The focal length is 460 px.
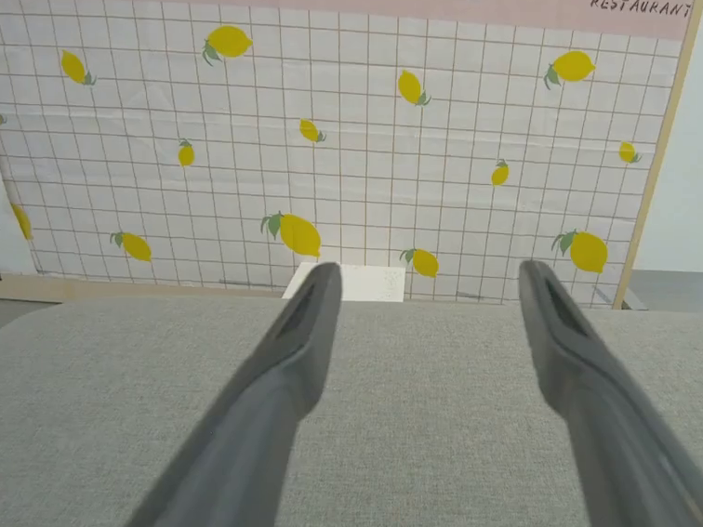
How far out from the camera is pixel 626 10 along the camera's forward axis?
66.9 centimetres

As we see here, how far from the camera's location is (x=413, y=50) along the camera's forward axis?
0.741 m

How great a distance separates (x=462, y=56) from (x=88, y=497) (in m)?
0.748

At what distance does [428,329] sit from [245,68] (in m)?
0.615

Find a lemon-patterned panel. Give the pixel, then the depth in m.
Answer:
(321,151), 0.840 m

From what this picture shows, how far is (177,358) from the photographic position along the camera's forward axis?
1.162 ft

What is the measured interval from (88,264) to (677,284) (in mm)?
1384

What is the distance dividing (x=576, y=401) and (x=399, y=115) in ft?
2.551

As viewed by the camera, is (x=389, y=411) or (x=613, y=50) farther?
(x=613, y=50)

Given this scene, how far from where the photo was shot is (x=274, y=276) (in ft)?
3.207

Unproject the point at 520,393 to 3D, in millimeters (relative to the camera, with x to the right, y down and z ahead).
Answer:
(114, 88, 300)

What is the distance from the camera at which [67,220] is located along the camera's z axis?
0.974m

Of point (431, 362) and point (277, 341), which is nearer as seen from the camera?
point (277, 341)

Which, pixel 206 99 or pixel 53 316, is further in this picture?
pixel 206 99

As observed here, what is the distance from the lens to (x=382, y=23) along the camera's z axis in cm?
72.8

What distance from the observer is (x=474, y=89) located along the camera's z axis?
0.756m

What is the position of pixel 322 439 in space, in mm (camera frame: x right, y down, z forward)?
(-17, 103, 274)

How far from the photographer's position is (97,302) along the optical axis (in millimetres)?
458
